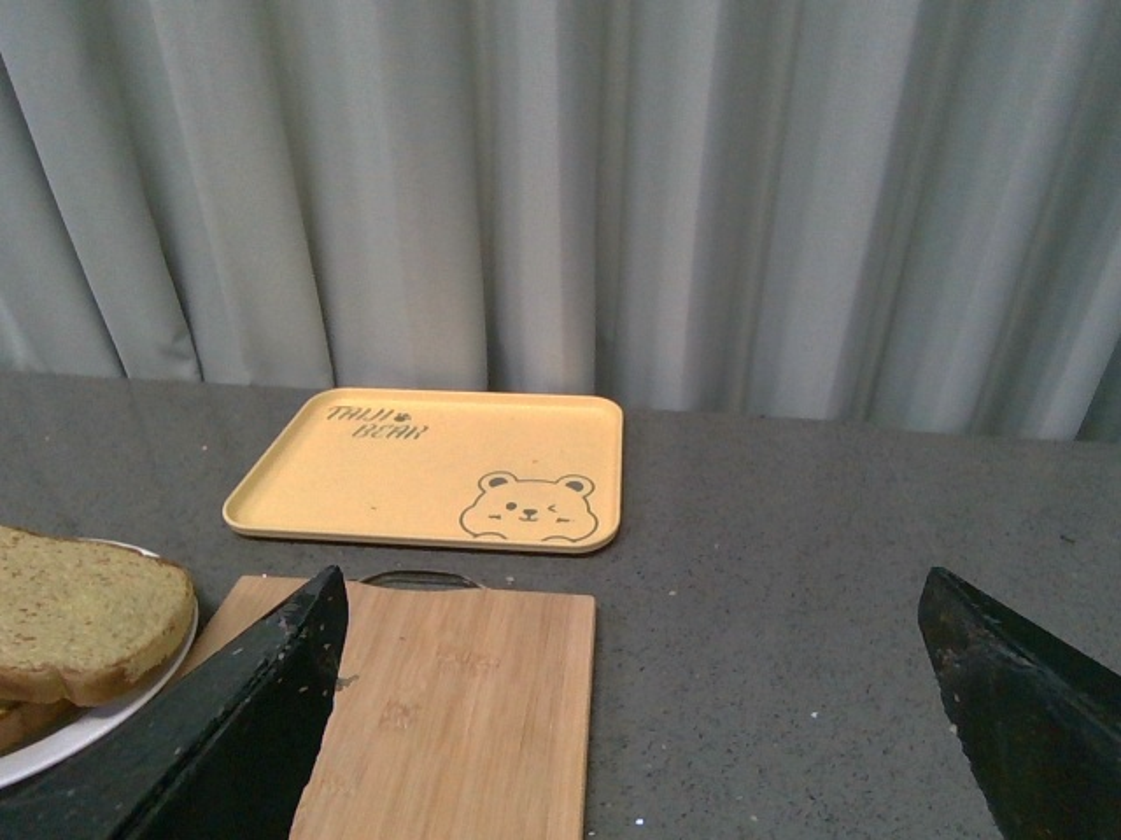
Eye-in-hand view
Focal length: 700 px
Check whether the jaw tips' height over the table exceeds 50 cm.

nope

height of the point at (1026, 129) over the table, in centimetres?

about 26.9 cm

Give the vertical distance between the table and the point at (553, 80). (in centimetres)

about 30.1 cm

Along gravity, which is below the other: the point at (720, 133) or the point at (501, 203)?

the point at (501, 203)

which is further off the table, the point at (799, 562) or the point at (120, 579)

the point at (120, 579)

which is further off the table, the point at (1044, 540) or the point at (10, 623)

the point at (10, 623)

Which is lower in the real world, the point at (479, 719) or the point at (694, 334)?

the point at (479, 719)

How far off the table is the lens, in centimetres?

about 33.5 cm

